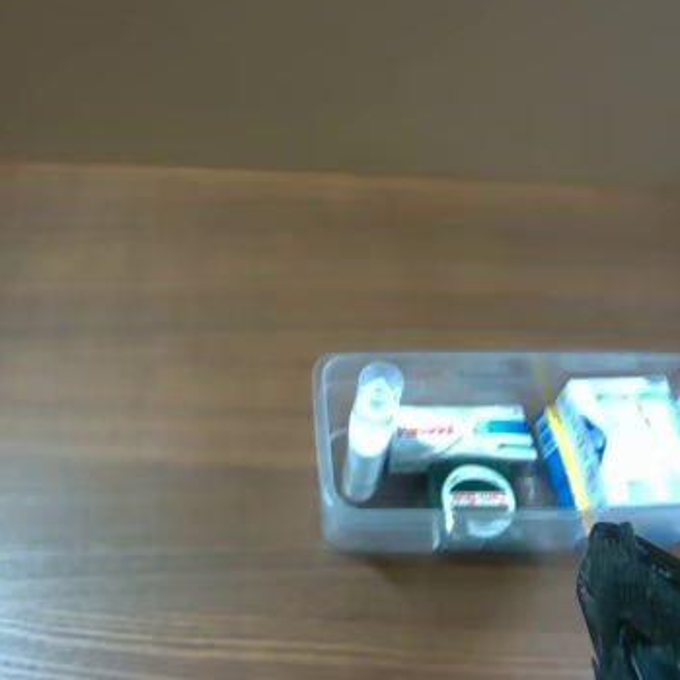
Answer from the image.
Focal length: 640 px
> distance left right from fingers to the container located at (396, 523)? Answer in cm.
Right by 8.6 cm.
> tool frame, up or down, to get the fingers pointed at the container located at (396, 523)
Down.
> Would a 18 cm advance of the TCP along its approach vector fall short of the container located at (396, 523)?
Yes.
